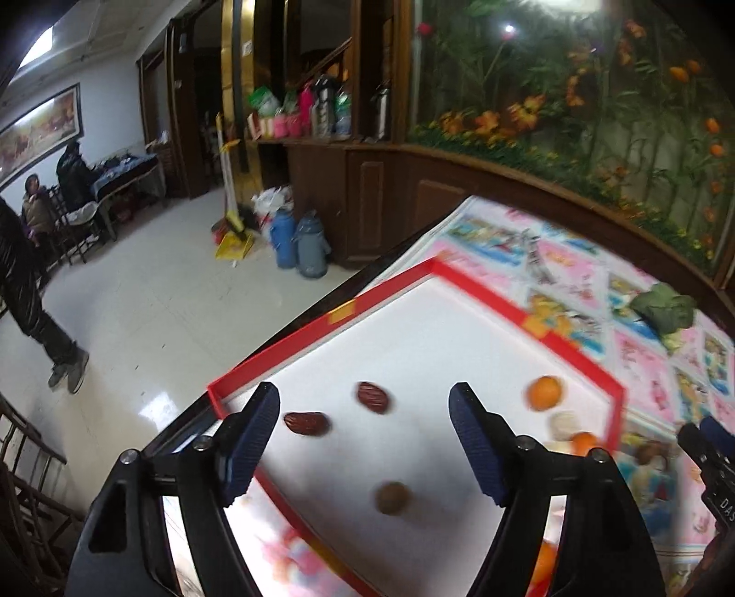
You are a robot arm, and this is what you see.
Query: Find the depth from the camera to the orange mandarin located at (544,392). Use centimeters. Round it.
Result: The depth of the orange mandarin located at (544,392) is 18 centimeters.
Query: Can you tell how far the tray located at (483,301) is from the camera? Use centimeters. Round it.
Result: In this image, the depth of the tray located at (483,301) is roughly 27 centimeters.
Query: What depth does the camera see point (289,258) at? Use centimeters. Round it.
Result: Measured from the camera, point (289,258) is 156 centimeters away.
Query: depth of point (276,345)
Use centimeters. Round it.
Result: In camera coordinates, point (276,345) has a depth of 20 centimeters.
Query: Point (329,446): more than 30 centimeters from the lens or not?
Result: No.
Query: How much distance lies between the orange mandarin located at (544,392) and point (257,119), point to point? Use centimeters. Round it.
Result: The orange mandarin located at (544,392) and point (257,119) are 188 centimeters apart.
